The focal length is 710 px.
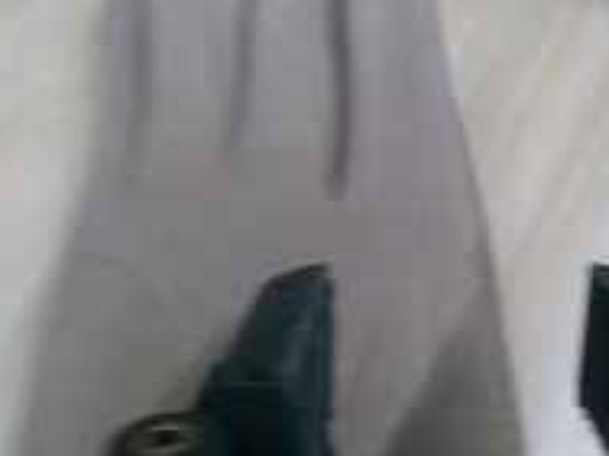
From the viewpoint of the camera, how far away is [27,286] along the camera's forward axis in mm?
164

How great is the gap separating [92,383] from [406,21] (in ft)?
0.417

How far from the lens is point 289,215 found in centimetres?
17.2

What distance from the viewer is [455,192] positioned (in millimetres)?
176

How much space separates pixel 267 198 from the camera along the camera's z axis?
0.175 meters

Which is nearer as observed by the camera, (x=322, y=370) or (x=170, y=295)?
(x=322, y=370)

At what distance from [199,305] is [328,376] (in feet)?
0.223

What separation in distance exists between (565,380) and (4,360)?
122mm

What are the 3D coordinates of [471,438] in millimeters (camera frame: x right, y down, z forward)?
(36, 45, 145)

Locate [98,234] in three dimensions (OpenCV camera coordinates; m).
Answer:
(-0.047, 0.002, 0.170)

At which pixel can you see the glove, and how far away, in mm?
[264,134], 183 mm

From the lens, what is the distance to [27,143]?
18.2cm

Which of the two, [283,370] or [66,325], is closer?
[283,370]

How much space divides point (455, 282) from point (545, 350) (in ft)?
0.086

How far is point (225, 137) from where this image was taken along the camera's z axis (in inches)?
7.21

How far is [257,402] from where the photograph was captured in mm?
73

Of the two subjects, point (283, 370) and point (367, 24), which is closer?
point (283, 370)

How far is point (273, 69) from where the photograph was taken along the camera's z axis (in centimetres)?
19.4
